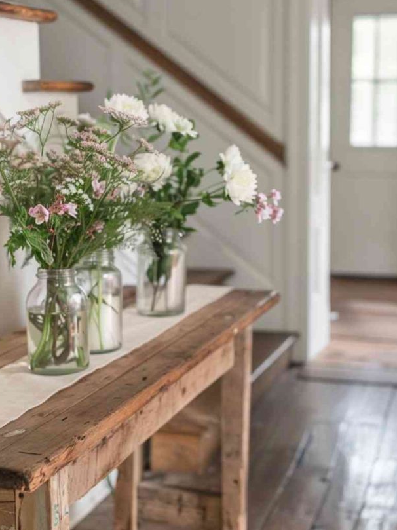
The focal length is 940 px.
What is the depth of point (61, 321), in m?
1.908
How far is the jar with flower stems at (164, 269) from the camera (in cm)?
244.9
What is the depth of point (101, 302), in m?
2.088
